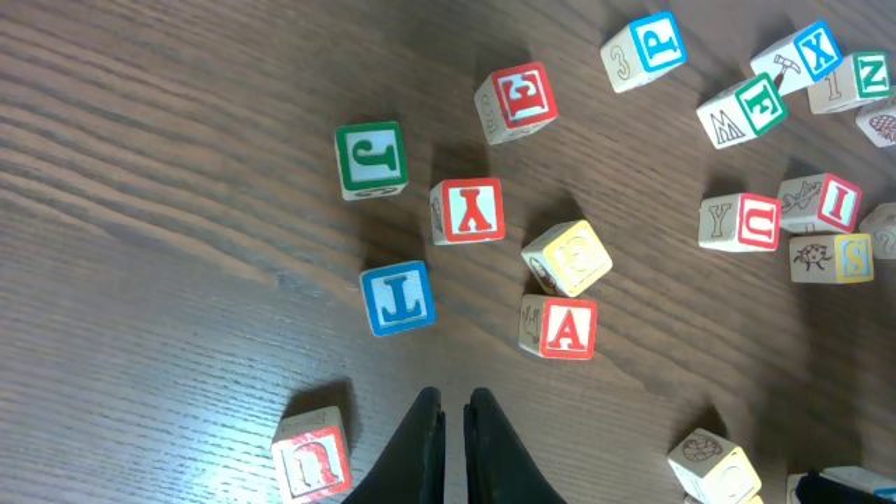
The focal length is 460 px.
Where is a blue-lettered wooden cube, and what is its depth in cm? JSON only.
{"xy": [398, 300], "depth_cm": 21.0}
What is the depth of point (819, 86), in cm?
30.2
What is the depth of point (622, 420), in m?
0.270
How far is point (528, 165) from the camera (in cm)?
26.1
